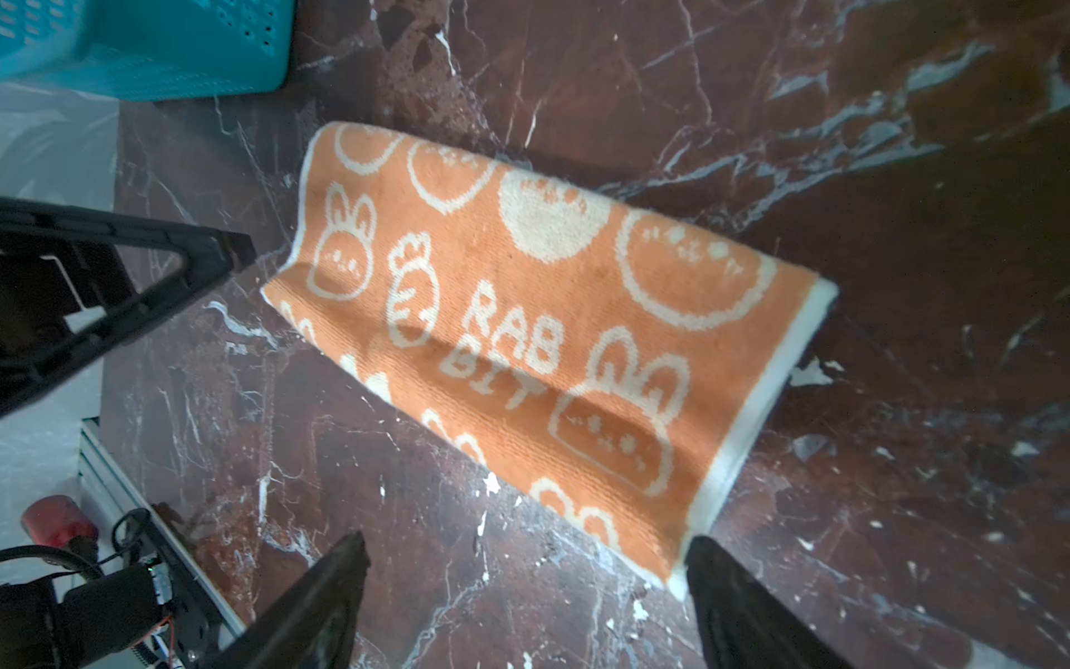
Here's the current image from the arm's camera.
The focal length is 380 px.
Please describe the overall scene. An orange cloth with pale printed designs and a pale edge lies near the centre of a dark reddish-brown surface. Part of a teal plastic container with small holes is visible at the upper left, and a black frame-like object extends in from the left edge. Two dark, blurred gripper tips appear at the bottom, and some cables and equipment are visible at the lower left.
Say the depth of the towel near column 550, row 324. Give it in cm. 15.7
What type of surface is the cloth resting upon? A dark reddish-brown, marble-patterned surface
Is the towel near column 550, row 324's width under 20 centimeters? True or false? True.
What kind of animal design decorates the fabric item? The fabric is decorated with pale outlines of rabbit faces.
